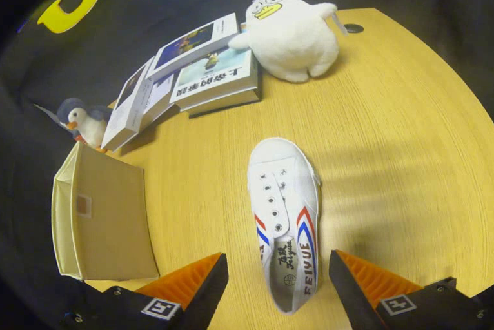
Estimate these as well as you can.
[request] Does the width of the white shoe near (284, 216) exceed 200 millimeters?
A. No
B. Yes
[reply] A. No
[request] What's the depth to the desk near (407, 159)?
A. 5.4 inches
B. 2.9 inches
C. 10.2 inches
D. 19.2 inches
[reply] C. 10.2 inches
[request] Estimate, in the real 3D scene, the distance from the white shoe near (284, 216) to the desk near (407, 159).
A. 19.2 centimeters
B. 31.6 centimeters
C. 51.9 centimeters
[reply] A. 19.2 centimeters
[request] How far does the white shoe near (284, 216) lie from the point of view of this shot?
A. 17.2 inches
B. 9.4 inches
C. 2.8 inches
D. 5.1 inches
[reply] B. 9.4 inches
